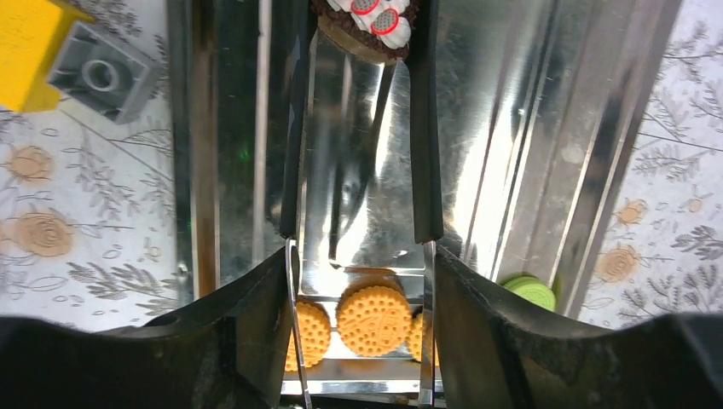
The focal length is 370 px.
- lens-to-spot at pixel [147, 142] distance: 192 millimeters
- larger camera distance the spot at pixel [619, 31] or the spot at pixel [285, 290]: the spot at pixel [619, 31]
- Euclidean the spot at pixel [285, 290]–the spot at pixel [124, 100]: 122 millimeters
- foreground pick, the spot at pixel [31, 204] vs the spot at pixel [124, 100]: the spot at pixel [124, 100]
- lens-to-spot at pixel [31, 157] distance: 187 millimeters
